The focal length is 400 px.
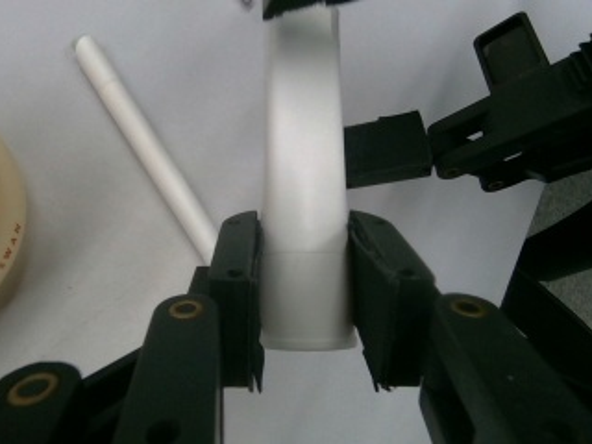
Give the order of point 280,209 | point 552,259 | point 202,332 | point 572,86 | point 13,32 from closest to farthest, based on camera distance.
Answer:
point 202,332
point 280,209
point 572,86
point 13,32
point 552,259

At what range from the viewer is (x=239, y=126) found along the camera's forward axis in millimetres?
203

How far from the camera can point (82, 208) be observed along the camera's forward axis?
0.17 metres

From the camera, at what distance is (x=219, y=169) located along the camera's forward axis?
19.3 centimetres

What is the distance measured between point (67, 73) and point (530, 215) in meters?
0.26

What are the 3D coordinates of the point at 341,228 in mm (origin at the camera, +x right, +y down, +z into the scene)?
(9, 1, 85)

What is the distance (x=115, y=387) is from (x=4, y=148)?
13.2 centimetres

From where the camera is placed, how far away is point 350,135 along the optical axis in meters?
0.15

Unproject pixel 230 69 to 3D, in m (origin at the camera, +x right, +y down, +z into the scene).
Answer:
(-0.035, -0.081, 0.210)

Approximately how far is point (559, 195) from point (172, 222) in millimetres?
1222

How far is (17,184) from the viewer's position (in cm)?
14.8

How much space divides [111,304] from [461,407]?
0.464 ft

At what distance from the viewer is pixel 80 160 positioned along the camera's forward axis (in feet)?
0.57

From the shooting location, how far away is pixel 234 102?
0.21 metres

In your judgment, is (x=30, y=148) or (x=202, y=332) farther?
(x=30, y=148)

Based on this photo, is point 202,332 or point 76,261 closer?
point 202,332

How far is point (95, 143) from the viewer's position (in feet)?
0.58

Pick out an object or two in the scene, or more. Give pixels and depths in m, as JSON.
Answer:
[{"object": "white tube", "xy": [300, 139], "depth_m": 0.086}]
